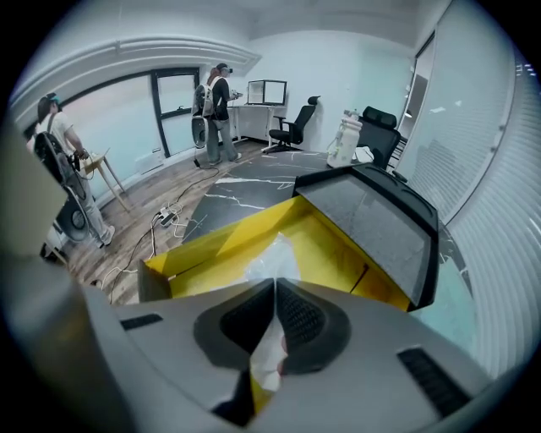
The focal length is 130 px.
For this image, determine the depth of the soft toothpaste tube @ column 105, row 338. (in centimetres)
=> Soft toothpaste tube not visible
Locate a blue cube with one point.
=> No blue cube in view
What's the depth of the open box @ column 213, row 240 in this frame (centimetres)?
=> 13.8
